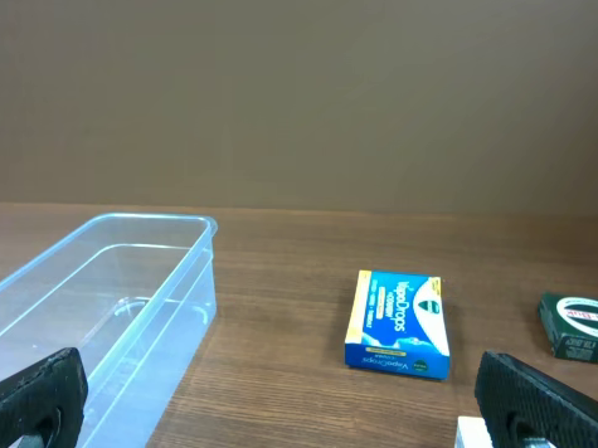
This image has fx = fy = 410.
Which way is the container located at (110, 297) from the gripper, left or right?
Left
To get my fingers lined up with the green Zam-Buk box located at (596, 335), which way and how far do I move sideways? (in cm)
Right: 25.0 centimetres
Please estimate how far the green Zam-Buk box lies ahead of the gripper tips along its pointing axis. (in cm)
19.4 centimetres
